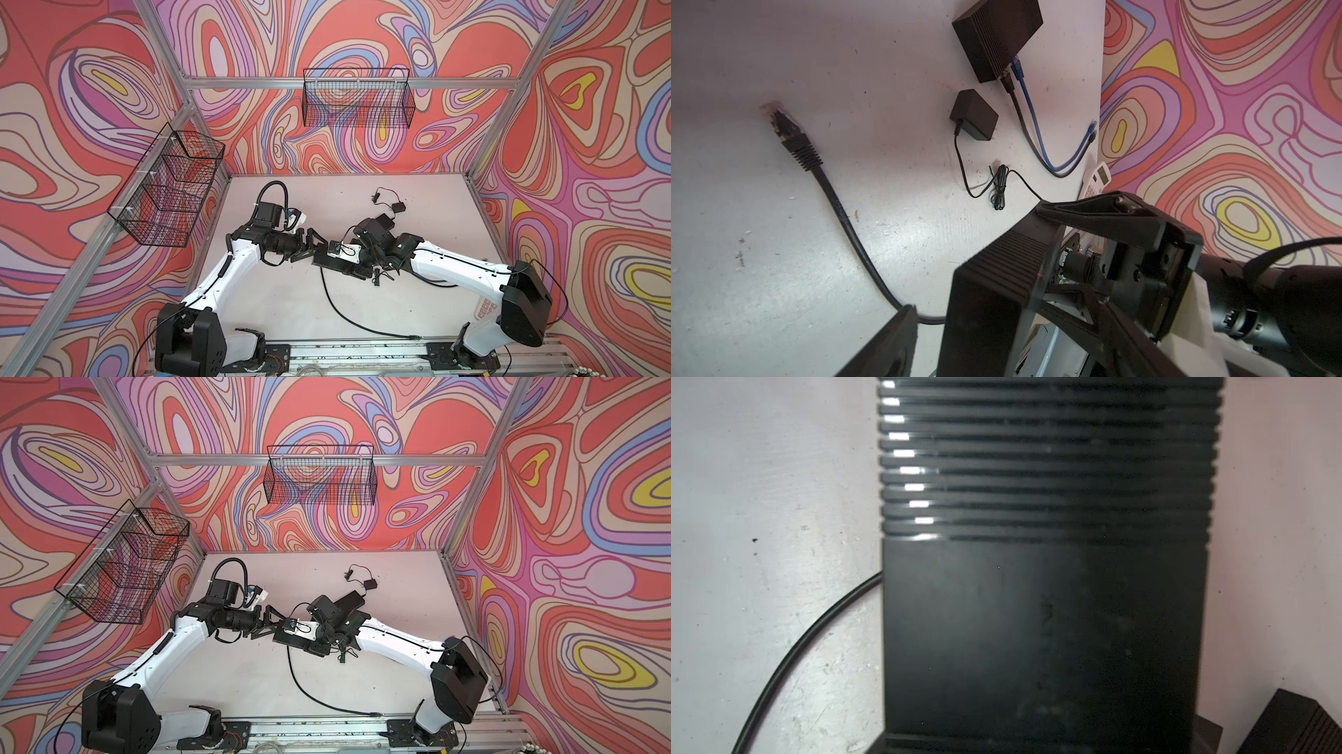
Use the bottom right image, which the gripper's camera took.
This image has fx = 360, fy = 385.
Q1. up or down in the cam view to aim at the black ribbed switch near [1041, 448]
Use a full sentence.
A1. From the wrist cam's viewpoint, getting the tool on the black ribbed switch near [1041, 448] means going up.

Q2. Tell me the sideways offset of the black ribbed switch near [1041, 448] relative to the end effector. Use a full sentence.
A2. I need to move sideways to line up with the black ribbed switch near [1041, 448], and the move is 0.3 cm right.

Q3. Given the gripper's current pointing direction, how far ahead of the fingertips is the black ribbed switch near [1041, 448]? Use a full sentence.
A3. The gripper's remaining advance to be level with the black ribbed switch near [1041, 448] is 0.6 cm.

